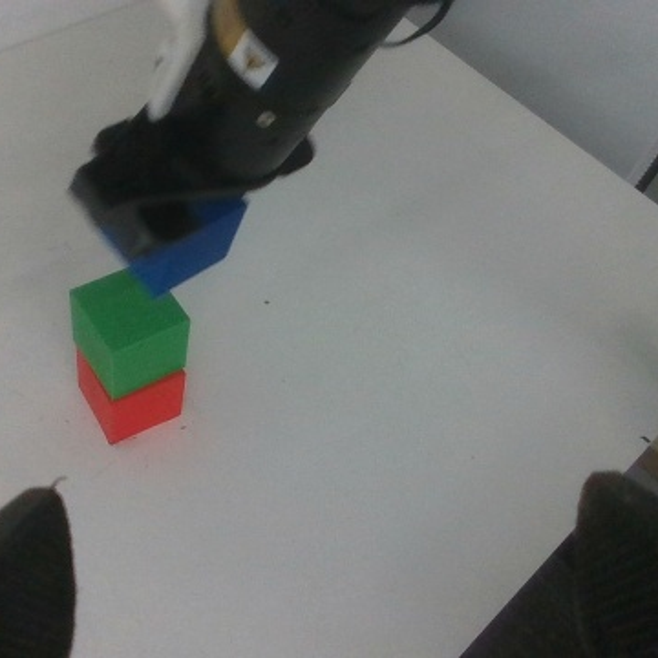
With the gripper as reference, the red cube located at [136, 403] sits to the left.
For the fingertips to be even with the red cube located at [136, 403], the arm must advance 34.8 cm.
